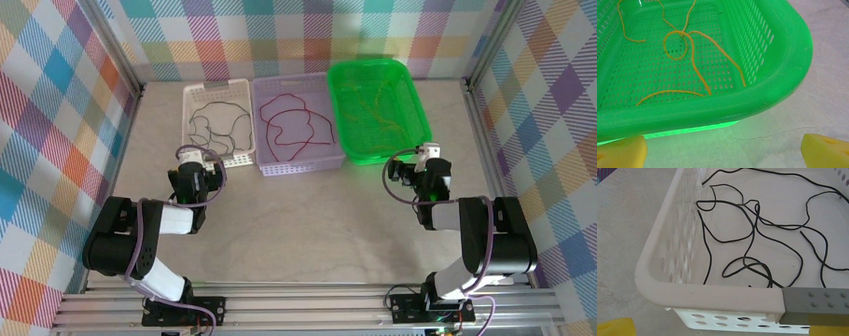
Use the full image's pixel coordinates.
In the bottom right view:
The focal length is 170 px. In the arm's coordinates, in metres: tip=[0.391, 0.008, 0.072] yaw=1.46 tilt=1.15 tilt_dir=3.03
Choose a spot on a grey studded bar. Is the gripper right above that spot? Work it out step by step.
Grey studded bar: at (825, 307)
Where the gripper would land: (721, 327)
Gap right in the picture ≈ 0.040 m
Gap up in the picture ≈ -0.004 m
Picture right, in the arm's axes = (cos(yaw), sin(yaw)) = (cos(1.46), sin(1.46)) = (0.111, 0.994)
Picture up, in the arm's axes = (-sin(yaw), cos(yaw)) = (-0.994, 0.111)
Move = gap right × picture right + gap up × picture up = 0.040 × (0.111, 0.994) + (-0.004) × (-0.994, 0.111) = (0.008, 0.039) m
Target = tip + move = (0.391, 0.008) + (0.008, 0.039) = (0.399, 0.047) m
Length of the move = √(0.008² + 0.039²) = 0.040 m
Lined up (within 0.02 m)? 0.040 ≥ 0.02, so no
